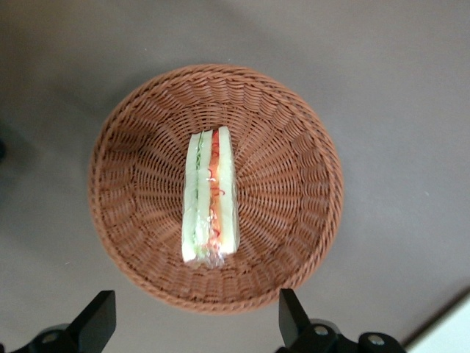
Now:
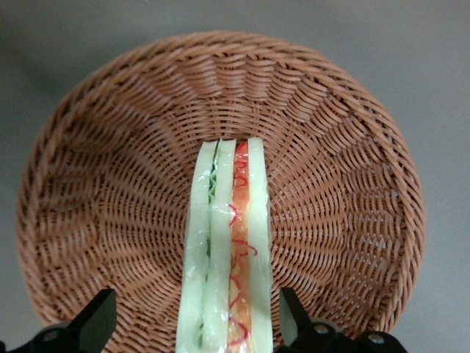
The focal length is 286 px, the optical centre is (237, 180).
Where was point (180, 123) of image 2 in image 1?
[177, 124]
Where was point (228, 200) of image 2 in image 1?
[207, 166]
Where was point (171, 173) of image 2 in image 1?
[176, 157]
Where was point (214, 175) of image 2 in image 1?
[199, 153]
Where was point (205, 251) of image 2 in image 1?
[195, 196]
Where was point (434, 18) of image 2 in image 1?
[339, 26]
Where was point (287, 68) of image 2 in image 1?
[233, 80]
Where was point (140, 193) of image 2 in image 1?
[158, 174]
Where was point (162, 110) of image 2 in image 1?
[165, 118]
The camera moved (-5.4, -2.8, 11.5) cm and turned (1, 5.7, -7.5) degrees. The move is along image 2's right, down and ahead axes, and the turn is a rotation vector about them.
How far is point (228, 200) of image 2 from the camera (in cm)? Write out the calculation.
In image 1: (207, 166)
Lens distortion: small
Corrected for the turn = (207, 166) rotated by (-1, -5.7, 7.5) degrees = (180, 165)
Shift in x = 180 − 228 = -48 px
Pixels from centre = 180 − 237 = -57 px
Depth = (focal length × move right − pixels from centre × move ahead) / shift = (286 × (-5.4) − (-57) × 11.5) / (-48) = (-1544.4 − (-655.5)) / (-48) = -888.9 / (-48) = 18.5 cm
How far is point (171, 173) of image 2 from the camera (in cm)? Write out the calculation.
In image 1: (176, 157)
Lens distortion: small
Corrected for the turn = (176, 157) rotated by (-1, -5.7, 7.5) degrees = (149, 152)
Shift in x = 149 − 171 = -22 px
Pixels from centre = 149 − 237 = -88 px
Depth = (focal length × move right − pixels from centre × move ahead) / shift = (286 × (-5.4) − (-88) × 11.5) / (-22) = (-1544.4 − (-1012)) / (-22) = -532.4 / (-22) = 24.2 cm
